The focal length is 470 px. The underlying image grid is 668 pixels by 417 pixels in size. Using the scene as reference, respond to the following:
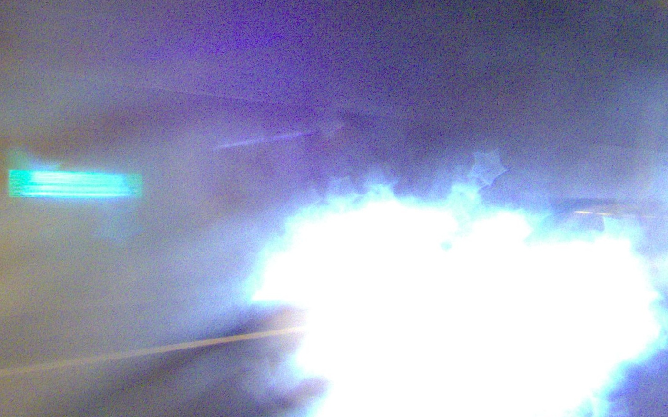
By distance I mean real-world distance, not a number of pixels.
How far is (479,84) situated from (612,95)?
4.28 metres

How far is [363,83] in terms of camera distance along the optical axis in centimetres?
744

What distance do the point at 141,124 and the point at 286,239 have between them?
246cm

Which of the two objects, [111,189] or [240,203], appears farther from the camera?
[240,203]

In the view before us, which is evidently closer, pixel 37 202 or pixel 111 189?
pixel 37 202

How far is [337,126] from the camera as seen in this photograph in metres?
7.30

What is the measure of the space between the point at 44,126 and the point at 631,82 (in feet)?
38.9

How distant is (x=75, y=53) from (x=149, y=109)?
3.23 feet

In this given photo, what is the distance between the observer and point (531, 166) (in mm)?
9739

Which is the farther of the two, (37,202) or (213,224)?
(213,224)

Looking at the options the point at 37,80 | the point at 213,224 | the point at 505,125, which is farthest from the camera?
the point at 505,125

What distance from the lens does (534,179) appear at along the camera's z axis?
9.80 meters

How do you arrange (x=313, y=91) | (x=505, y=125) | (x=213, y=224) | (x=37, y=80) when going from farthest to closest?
(x=505, y=125)
(x=313, y=91)
(x=213, y=224)
(x=37, y=80)

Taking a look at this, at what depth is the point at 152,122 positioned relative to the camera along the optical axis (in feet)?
19.4

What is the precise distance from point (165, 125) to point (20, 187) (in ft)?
5.68

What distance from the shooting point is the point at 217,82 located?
625 cm

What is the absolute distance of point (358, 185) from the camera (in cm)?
754

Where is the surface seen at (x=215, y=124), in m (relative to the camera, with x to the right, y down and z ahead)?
(-1.60, -1.09, 6.32)

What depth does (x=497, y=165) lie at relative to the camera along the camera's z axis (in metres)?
9.18

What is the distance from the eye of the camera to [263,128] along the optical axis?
6.67 meters

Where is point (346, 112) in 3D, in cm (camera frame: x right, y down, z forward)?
(19, -144, 728)

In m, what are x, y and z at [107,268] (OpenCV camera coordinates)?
(-2.69, 0.68, 5.59)

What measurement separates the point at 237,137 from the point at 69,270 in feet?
8.48
